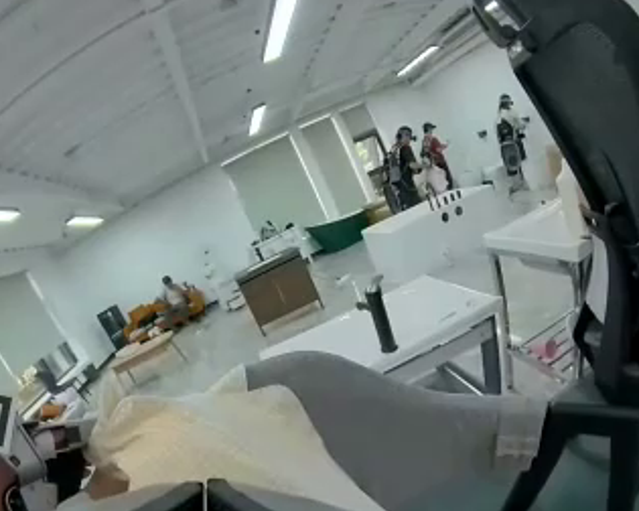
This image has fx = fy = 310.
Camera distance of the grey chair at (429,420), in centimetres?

around 33.3 cm

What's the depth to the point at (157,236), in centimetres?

around 443.8 cm

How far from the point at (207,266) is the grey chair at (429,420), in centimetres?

around 476.3 cm

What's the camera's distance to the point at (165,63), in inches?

around 95.1 in

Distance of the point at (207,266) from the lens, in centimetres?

around 470.9 cm

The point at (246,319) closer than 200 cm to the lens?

no

